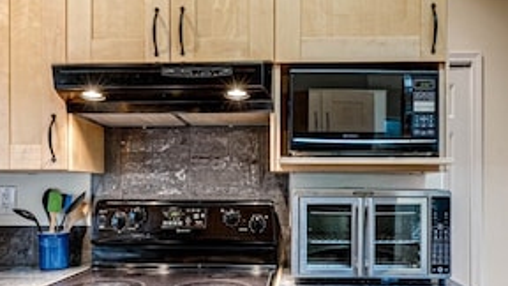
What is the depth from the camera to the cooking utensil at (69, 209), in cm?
240.4
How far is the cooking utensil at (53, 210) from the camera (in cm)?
237.7
